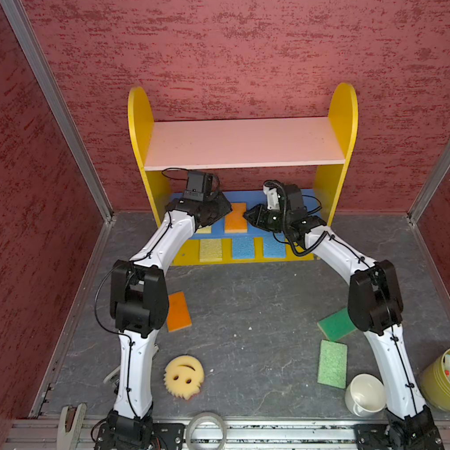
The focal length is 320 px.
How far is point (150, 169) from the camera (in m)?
0.78
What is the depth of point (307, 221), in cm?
79.7
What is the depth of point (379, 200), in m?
1.23
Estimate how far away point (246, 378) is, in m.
0.85
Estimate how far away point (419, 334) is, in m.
0.94
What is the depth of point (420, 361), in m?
0.90
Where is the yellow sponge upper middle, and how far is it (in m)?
(210, 250), 1.102 m
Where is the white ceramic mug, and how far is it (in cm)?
(365, 393), 81.9 cm
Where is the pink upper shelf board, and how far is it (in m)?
(261, 142), 0.832 m
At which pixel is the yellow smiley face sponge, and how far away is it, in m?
(186, 370), 0.827 m
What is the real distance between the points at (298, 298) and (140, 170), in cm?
59.1
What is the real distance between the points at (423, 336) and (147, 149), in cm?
92.4
